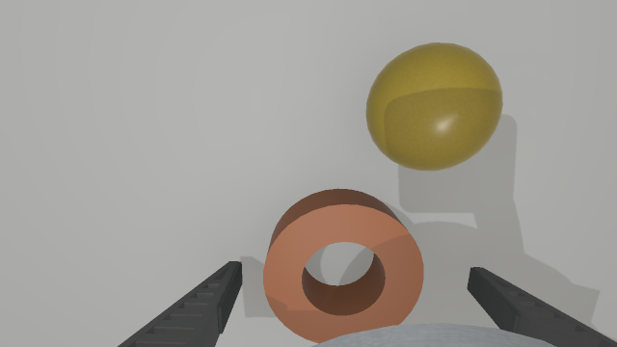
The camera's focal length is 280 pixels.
Which has more distance from the camera: the surface at (341, 288) or the ball at (434, 106)?
The surface at (341, 288) is more distant.
Depth to the surface at (288, 23), please. Round it.
Its depth is about 10 cm.
Give me the depth of the surface at (253, 1). Round it.
Somewhere near 10 cm.
The surface at (588, 171) is how far from the camera? Round it.
Depth: 12 cm.
Which one's further back, the surface at (226, 4) or the surface at (191, 257)?
Looks like the surface at (191, 257).
Let me know whether the surface at (335, 273) is farther from the camera than 20 cm.
Nope
